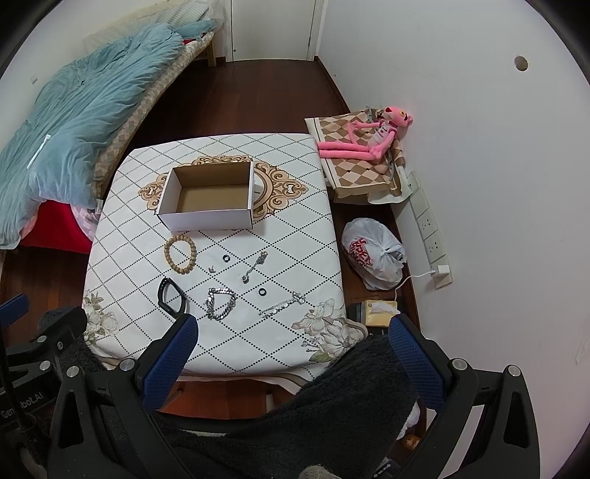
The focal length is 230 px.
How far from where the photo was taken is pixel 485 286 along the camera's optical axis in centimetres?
44.1

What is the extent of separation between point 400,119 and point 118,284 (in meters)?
1.005

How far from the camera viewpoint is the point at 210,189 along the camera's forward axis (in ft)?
1.539

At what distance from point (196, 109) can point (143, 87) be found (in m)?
0.737

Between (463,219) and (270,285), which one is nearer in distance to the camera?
(270,285)

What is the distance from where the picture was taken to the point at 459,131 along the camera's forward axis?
1.522 ft

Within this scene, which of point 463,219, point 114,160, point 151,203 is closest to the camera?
point 151,203

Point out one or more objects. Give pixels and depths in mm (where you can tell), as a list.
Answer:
- black wristband (170,297): 371 mm
- small earring (211,269): 395 mm
- open empty cardboard box (210,221): 400 mm
- silver pendant (258,262): 414 mm
- wooden bead bracelet (180,250)
- silver chain bracelet (220,303)

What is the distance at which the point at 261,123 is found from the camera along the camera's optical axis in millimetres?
1253

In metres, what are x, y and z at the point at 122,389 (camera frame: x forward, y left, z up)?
(0.047, 0.055, -0.045)

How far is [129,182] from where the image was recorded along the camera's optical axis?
0.467 m

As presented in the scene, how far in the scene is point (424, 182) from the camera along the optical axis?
27.10 inches

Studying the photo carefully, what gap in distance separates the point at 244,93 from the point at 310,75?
70.5cm

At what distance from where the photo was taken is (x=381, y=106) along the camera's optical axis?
88.1 centimetres

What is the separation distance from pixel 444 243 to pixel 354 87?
3.665ft

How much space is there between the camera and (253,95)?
139.5cm

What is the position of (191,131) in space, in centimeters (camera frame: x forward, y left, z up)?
(118.3, 64.0, 74.8)

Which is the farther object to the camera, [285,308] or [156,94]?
[156,94]
